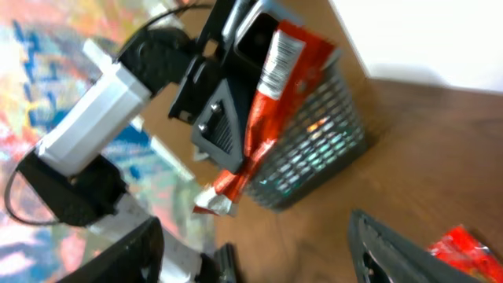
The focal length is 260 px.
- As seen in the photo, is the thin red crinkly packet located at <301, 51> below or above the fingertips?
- Above
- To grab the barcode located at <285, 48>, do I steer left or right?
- Right
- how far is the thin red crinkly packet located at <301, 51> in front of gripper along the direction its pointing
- 6.2 centimeters
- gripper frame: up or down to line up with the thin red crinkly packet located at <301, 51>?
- Up
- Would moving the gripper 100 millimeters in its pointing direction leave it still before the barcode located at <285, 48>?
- No
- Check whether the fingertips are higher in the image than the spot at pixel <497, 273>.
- Yes
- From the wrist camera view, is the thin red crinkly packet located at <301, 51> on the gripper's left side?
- No
